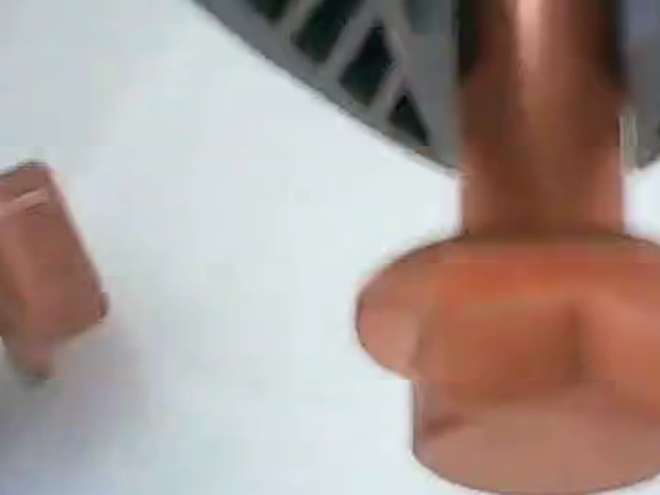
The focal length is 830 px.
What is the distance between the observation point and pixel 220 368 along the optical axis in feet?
0.591

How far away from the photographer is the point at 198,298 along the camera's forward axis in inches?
6.71

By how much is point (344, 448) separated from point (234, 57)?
0.095m

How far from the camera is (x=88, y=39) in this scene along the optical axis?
0.467 ft

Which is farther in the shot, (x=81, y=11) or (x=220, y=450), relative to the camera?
(x=220, y=450)

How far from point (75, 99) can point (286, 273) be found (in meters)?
0.051

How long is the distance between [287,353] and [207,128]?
5.3cm

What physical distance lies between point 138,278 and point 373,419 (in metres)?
0.062

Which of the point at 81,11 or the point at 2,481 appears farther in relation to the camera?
the point at 2,481

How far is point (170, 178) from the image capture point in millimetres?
156

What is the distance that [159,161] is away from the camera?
154 millimetres

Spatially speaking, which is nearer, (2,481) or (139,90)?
(139,90)

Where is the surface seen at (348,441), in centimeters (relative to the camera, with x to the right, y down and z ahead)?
(0.4, 4.5, 19.1)

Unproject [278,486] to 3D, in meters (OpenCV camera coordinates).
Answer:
(-0.013, 0.059, 0.201)

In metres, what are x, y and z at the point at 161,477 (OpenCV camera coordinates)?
(-0.042, 0.057, 0.201)

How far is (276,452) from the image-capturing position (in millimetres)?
194

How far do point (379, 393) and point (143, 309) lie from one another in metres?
0.054

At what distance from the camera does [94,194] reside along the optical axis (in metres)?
0.158

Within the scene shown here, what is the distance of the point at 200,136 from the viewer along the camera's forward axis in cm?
15.1

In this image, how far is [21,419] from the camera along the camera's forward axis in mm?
192

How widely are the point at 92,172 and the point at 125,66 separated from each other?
2.2 centimetres
